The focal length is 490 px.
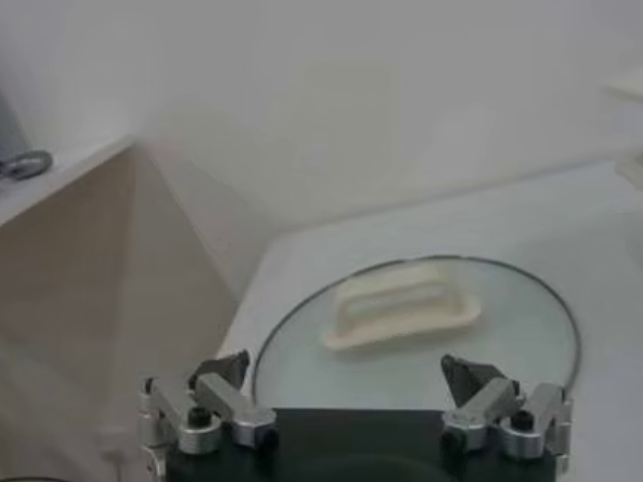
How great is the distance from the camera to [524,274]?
45.7cm

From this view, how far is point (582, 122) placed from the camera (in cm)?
61.2

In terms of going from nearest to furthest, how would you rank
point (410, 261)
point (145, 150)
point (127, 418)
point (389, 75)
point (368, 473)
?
point (368, 473) < point (410, 261) < point (389, 75) < point (145, 150) < point (127, 418)

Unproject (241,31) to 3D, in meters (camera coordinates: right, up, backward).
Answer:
(-0.100, 0.264, -0.624)

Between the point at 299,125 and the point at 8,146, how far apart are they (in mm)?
448

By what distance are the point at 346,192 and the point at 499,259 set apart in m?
0.263

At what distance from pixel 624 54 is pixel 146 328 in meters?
0.805

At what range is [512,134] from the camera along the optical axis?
0.629m

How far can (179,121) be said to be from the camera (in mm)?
684

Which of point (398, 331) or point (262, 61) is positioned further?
point (262, 61)

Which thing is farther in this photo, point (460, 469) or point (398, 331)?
point (398, 331)

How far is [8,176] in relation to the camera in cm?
58.7

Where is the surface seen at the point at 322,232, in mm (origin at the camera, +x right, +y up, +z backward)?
(1, 11, -686)

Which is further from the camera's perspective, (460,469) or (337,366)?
(337,366)

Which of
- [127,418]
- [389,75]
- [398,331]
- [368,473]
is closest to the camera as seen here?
[368,473]

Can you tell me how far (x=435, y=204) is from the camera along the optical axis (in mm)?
660

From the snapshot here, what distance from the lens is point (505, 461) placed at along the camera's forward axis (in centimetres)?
13.6

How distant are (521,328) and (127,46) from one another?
23.26 inches

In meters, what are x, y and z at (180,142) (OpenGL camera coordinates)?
(-0.198, 0.139, -0.696)

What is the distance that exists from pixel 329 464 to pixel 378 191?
0.570 meters

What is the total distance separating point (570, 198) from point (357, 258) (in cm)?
25.5

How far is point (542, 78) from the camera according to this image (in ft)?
1.958

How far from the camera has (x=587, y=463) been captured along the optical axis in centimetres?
27.8
